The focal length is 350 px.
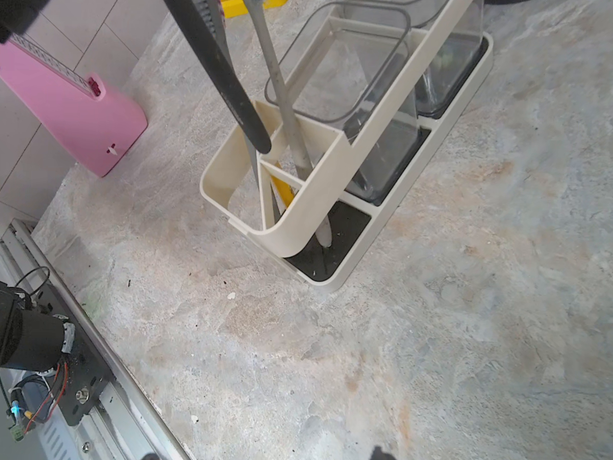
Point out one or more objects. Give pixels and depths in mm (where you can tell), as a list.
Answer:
- dark toothbrush (211,61): 171 mm
- grey brush (271,56)

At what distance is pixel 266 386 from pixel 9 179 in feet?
1.963

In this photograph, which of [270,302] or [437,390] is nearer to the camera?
[437,390]

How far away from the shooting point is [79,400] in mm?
348

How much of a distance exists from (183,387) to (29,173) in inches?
20.41

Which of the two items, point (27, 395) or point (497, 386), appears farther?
point (27, 395)

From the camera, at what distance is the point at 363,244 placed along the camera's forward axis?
293 millimetres

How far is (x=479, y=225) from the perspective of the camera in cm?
27.5

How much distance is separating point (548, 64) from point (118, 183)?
49.7 centimetres

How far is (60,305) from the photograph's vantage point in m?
0.431

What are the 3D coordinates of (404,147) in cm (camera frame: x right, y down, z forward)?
(7.4, -5.8, 29.4)

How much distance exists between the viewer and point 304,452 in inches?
10.09

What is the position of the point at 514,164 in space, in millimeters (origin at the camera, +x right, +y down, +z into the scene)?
(150, -42, 283)

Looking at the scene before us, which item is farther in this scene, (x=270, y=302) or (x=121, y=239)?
(x=121, y=239)

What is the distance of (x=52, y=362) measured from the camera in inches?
14.66

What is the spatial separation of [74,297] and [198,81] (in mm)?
328

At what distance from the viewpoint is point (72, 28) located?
570 millimetres

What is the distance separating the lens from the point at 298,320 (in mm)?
301
